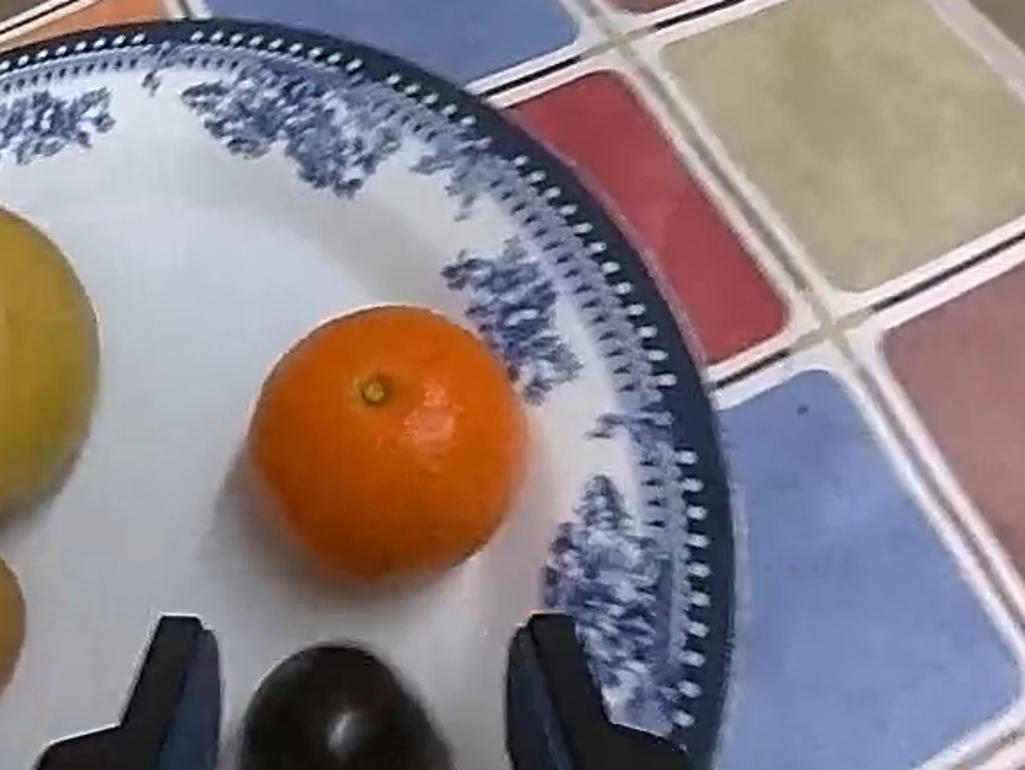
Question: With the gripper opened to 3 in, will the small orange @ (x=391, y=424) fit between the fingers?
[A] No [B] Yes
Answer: B

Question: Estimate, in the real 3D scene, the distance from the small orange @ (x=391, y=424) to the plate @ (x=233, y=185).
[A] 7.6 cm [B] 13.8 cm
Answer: A

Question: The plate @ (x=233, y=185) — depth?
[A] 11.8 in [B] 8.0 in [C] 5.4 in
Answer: B

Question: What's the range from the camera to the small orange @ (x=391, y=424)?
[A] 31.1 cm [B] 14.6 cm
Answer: B

